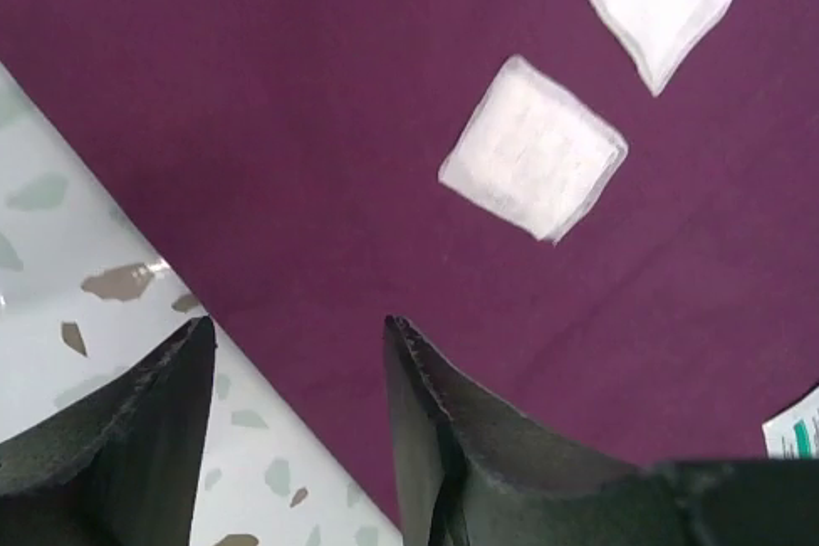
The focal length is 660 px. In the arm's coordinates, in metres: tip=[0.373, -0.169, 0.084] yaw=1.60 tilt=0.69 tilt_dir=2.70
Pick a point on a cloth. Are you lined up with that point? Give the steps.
Cloth: at (260, 9)
Spot straight below the gripper: (234, 248)
Offset right in the picture ~ 0.009 m
Offset up in the picture ~ 0.073 m
Picture right, in the arm's axes = (cos(yaw), sin(yaw)) = (cos(1.60), sin(1.60)) = (-0.029, 1.000)
Picture up, in the arm's axes = (-sin(yaw), cos(yaw)) = (-1.000, -0.029)
Move = offset right * picture right + offset up * picture up = 0.009 * (-0.029, 1.000) + 0.073 * (-1.000, -0.029) = (-0.073, 0.007) m
Target = tip + move = (0.373, -0.169) + (-0.073, 0.007) = (0.300, -0.162) m
Distance to move = sqrt((-0.073)**2 + 0.007**2) = 0.073 m
Lined up (within 0.02 m)? 0.073 >= 0.02, so no
